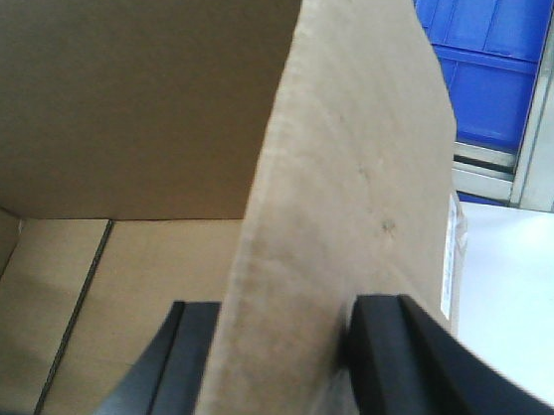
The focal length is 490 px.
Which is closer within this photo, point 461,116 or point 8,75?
point 8,75

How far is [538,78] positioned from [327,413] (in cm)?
77.8

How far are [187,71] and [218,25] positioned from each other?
30 millimetres

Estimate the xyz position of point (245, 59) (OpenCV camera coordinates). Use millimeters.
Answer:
(-12, -56, 185)

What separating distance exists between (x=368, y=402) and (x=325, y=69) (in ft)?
0.215

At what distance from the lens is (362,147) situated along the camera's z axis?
0.119 meters

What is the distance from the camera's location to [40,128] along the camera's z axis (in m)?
0.306

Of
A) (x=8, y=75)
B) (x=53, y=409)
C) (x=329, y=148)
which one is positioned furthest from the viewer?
(x=53, y=409)

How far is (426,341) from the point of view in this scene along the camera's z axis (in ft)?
0.281

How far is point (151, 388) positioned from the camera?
8.1cm

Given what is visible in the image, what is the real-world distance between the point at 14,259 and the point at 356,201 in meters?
0.411

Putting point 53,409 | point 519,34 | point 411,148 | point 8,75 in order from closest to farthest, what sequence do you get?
1. point 411,148
2. point 8,75
3. point 53,409
4. point 519,34

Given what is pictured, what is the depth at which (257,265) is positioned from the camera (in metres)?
0.081

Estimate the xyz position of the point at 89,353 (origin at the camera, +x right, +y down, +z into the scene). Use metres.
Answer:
(-0.142, 0.111, 0.384)

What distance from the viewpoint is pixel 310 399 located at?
9.4cm

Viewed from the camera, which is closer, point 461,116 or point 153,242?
point 153,242

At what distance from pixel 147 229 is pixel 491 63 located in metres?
0.648

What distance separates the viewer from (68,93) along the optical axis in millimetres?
243

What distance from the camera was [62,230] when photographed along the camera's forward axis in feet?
1.423

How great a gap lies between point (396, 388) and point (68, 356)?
1.200ft

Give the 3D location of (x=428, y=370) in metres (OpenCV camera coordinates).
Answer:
(0.025, 0.027, 0.083)

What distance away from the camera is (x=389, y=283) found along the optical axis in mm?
139
